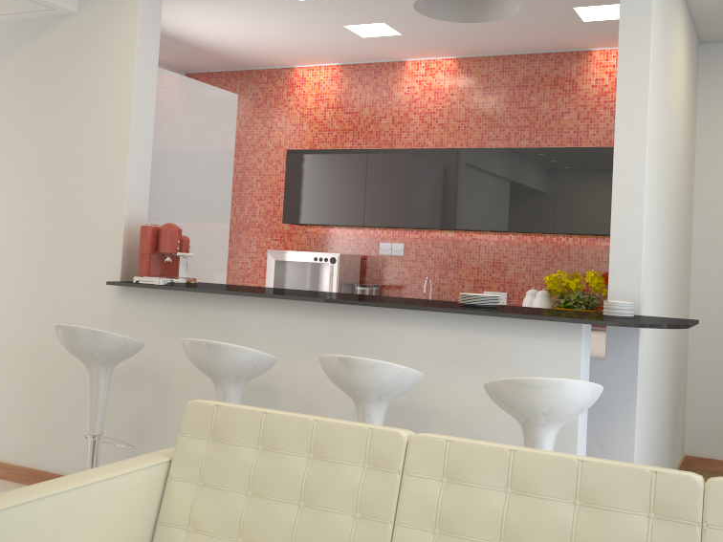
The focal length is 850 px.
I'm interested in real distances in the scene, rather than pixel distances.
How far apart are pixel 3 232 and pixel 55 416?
1.16 m

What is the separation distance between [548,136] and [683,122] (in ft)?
4.78

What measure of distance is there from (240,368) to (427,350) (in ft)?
2.79

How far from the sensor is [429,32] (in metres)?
6.47

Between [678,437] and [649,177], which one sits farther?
[678,437]

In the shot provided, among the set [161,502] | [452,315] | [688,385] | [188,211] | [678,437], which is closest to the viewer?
[161,502]

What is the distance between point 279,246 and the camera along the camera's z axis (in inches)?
312

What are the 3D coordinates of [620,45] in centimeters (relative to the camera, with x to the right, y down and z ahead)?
(129, -113, 415)

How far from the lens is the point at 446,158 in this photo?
683 centimetres

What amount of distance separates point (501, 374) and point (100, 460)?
7.77 feet

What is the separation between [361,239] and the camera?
7554 millimetres

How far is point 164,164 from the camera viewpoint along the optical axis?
527cm

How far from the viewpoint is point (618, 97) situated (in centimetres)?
415

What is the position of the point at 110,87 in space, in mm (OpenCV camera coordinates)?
(-1433, -1048, 4799)

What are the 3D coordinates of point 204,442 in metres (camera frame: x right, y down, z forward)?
(-0.49, 0.54, 2.71)

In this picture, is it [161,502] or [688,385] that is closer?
[161,502]

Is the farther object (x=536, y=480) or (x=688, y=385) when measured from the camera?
(x=688, y=385)

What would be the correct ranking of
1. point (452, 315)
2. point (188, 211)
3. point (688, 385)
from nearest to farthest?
point (452, 315) → point (188, 211) → point (688, 385)

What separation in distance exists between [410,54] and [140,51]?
302cm

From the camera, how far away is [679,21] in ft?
16.7

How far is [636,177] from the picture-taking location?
4112 millimetres

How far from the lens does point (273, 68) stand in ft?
26.3

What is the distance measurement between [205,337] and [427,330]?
1.26 meters
